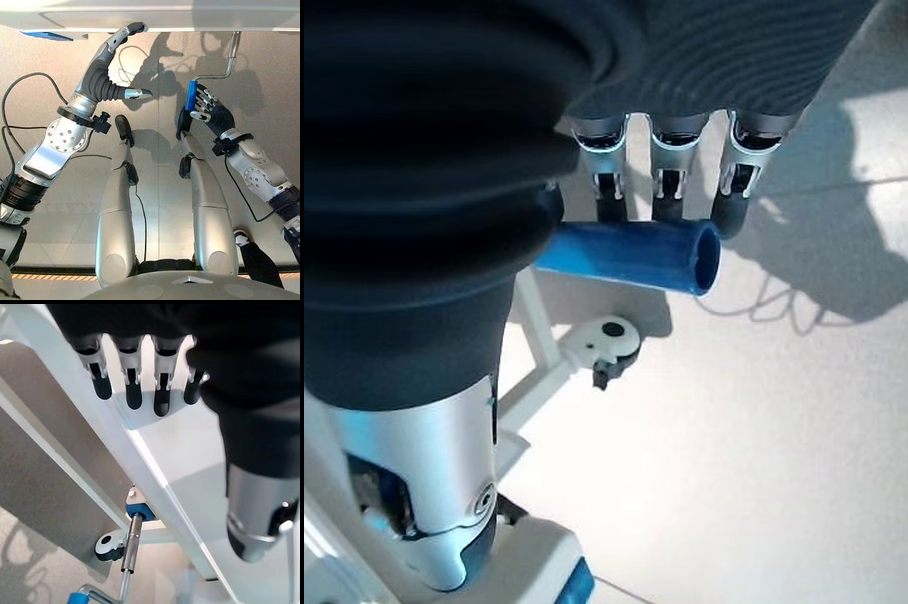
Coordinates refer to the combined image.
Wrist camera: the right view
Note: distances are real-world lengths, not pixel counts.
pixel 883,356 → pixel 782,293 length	168 mm
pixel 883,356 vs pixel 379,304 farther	pixel 883,356
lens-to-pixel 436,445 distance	88 mm
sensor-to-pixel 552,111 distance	66 mm
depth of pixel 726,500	814 mm
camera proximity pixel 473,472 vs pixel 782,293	pixel 473,472
